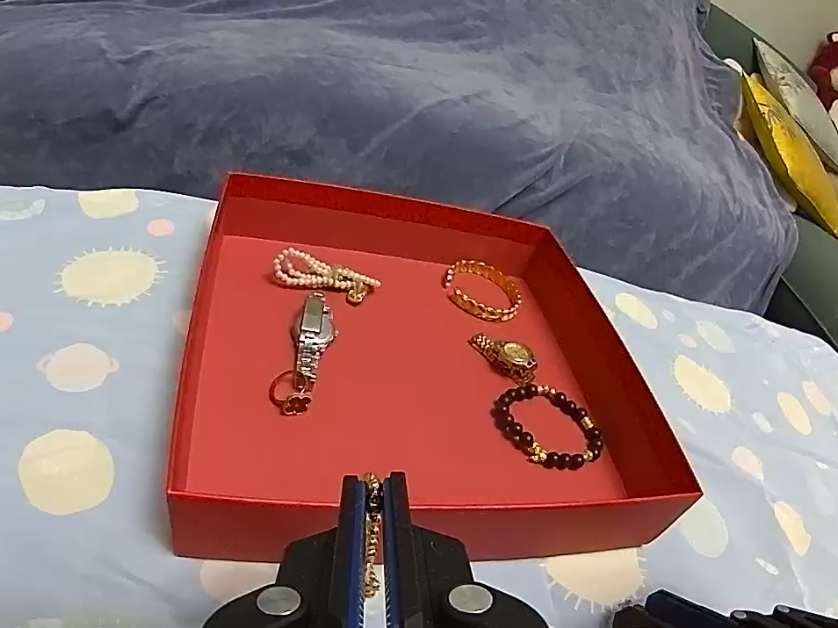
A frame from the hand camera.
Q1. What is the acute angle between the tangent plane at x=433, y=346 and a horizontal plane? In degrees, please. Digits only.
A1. 2

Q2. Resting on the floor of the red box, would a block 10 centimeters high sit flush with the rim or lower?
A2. no

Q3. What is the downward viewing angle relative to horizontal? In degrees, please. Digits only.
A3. 36

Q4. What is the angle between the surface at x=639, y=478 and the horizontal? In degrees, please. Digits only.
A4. 87

